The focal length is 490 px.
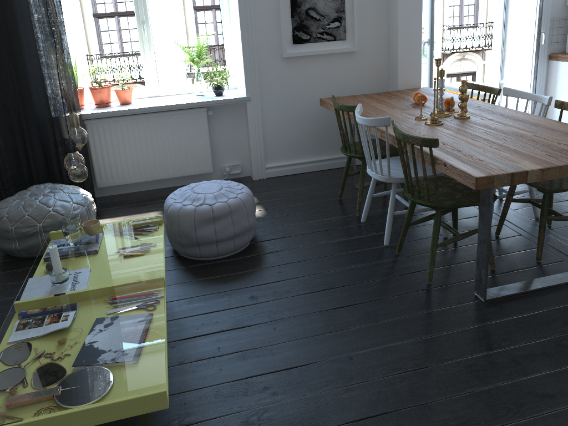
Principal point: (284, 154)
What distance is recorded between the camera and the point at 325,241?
126 inches

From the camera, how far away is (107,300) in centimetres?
1011

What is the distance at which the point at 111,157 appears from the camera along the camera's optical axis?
13.5ft

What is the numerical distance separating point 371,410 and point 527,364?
713mm

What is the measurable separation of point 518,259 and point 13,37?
12.2 feet

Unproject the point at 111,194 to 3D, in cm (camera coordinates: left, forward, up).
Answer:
(152, 431, -35)

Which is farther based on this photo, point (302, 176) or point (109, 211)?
point (302, 176)

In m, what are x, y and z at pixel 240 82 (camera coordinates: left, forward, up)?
(0.40, 4.44, 0.65)

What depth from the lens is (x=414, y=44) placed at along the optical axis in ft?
14.0

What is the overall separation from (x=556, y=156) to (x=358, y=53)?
2.32 metres

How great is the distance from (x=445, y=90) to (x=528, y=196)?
310 cm

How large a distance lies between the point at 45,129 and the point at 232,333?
2.38 metres

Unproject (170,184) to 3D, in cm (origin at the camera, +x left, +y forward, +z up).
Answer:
(103, 441, -27)

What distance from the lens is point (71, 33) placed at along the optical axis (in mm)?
4230

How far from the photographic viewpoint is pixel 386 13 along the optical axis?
435cm

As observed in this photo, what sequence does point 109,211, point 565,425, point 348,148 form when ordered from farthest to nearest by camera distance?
1. point 109,211
2. point 348,148
3. point 565,425

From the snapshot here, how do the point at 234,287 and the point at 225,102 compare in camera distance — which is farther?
the point at 225,102

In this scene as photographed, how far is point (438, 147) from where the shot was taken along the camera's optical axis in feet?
8.55

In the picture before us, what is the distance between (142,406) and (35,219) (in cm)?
207

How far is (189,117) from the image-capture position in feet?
13.8

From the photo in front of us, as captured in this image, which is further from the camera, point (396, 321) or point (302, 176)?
point (302, 176)

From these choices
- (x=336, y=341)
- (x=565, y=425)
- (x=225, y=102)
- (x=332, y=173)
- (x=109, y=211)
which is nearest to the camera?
(x=565, y=425)

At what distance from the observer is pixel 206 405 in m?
1.92
